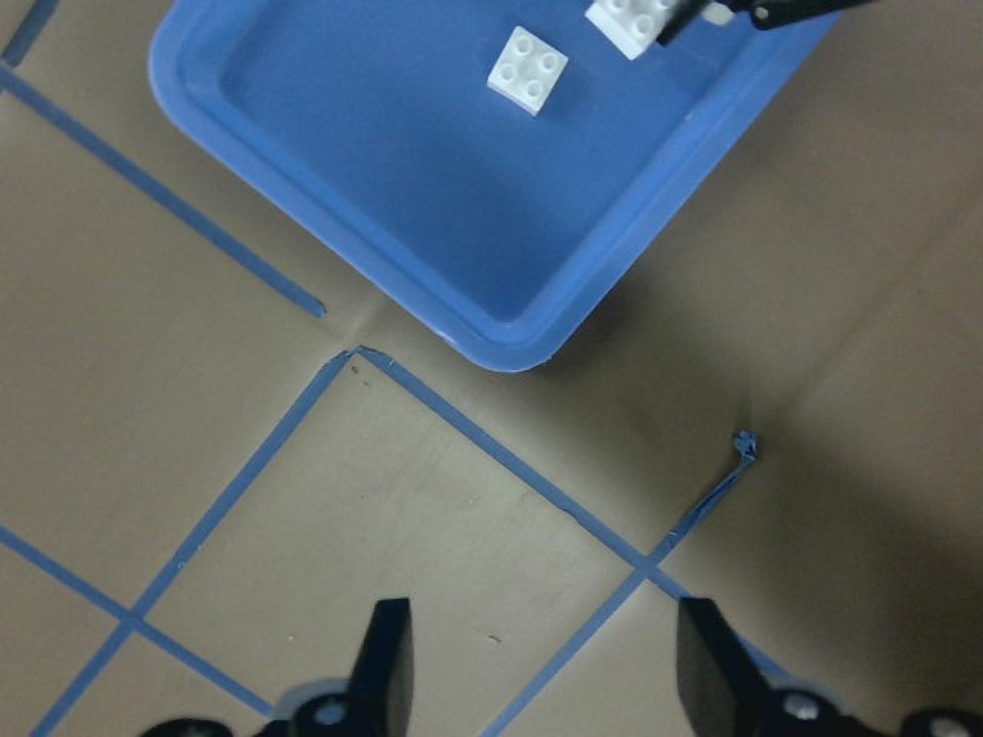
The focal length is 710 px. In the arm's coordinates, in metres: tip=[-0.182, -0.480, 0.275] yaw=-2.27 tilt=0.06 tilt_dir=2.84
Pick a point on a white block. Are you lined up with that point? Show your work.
White block: at (527, 69)
Spot straight below the gripper: (507, 386)
Gap right in the picture ~ 0.013 m
Gap up in the picture ~ 0.178 m
Picture right, in the arm's axes = (cos(yaw), sin(yaw)) = (cos(-2.27), sin(-2.27)) = (-0.644, -0.765)
Picture up, in the arm's axes = (-sin(yaw), cos(yaw)) = (0.765, -0.644)
Move = gap right * picture right + gap up * picture up = 0.013 * (-0.644, -0.765) + 0.178 * (0.765, -0.644) = (0.128, -0.125) m
New position = tip + move = (-0.182, -0.480) + (0.128, -0.125) = (-0.054, -0.605) m
Distance to move = sqrt(0.128**2 + (-0.125)**2) = 0.179 m
Lined up (within 0.02 m)? 0.179 >= 0.02, so no
